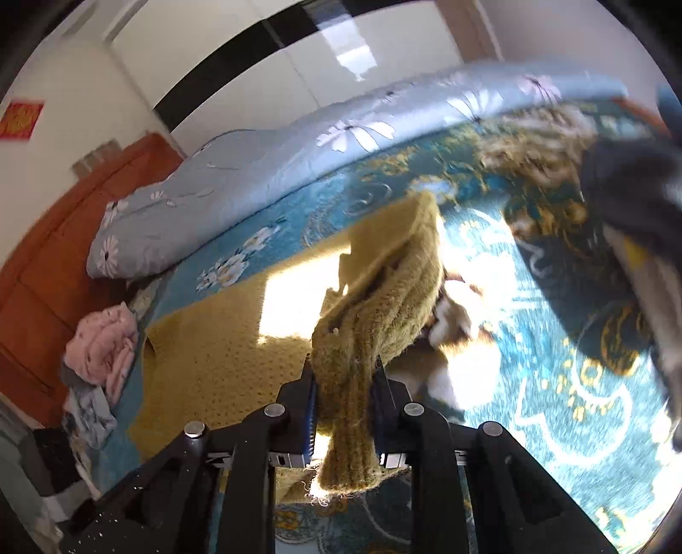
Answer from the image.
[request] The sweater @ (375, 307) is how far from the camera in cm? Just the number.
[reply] 13.4
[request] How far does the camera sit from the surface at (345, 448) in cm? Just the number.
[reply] 9.0
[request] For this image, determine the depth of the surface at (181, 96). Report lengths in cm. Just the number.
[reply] 125.6
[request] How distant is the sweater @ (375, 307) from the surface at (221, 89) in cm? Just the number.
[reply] 200.6
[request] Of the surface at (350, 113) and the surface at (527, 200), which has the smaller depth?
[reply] surface at (527, 200)
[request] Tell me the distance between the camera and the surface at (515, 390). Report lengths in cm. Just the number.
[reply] 13.2
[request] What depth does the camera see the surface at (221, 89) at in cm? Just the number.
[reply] 127.1
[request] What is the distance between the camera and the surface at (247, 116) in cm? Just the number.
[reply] 144.9
